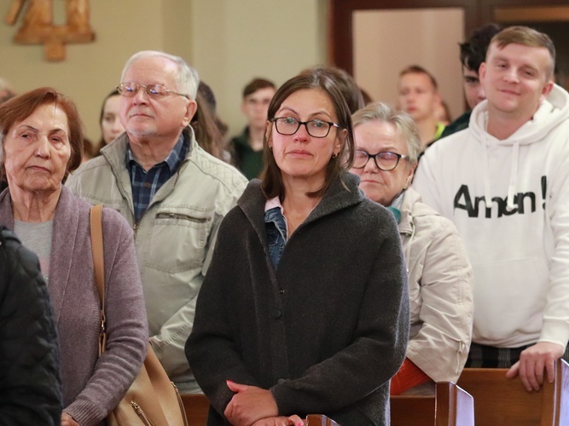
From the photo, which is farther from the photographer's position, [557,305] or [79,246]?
[557,305]

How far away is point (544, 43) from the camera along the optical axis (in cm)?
546

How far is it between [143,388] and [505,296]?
5.08ft

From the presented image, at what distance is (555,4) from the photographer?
37.7ft

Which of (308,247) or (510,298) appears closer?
(308,247)

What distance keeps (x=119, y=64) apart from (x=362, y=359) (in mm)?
7606

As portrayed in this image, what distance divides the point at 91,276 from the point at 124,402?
0.30m

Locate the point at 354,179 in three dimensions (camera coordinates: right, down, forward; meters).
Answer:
(0.16, -0.08, 4.02)

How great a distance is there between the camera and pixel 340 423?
3.77m

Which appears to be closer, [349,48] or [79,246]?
[79,246]

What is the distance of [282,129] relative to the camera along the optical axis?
398 centimetres

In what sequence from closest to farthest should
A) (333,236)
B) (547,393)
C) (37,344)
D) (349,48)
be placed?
(37,344)
(333,236)
(547,393)
(349,48)

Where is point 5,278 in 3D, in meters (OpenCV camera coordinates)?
(-0.43, 0.10, 2.67)

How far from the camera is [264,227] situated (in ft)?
12.9

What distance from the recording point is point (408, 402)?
14.7ft

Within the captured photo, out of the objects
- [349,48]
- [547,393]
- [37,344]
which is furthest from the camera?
[349,48]

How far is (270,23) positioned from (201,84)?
15.7 ft

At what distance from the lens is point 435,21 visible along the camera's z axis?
13.6 metres

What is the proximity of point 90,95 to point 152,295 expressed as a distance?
640cm

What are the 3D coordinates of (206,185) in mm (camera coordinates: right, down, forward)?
(-232, -83, 5126)

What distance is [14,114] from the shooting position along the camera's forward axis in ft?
13.5

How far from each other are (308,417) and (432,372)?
1360mm

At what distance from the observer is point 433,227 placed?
191 inches
